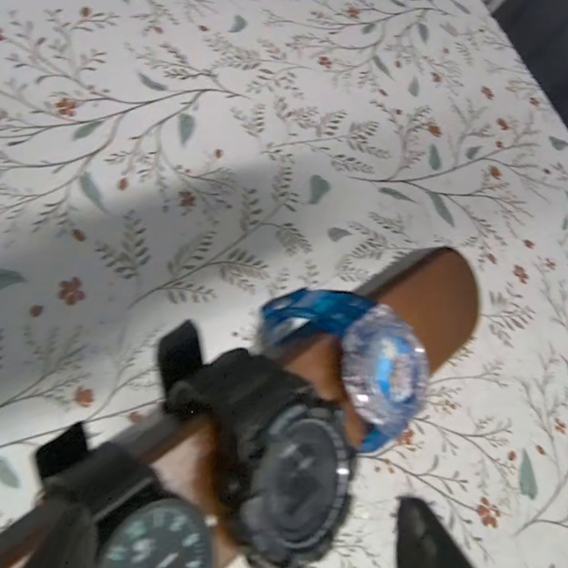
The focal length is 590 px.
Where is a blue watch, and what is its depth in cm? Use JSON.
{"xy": [383, 365], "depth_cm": 22.1}
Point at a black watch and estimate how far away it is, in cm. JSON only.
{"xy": [283, 446], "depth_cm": 18.6}
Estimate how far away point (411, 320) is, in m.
0.255
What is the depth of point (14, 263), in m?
0.356
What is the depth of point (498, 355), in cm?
47.6
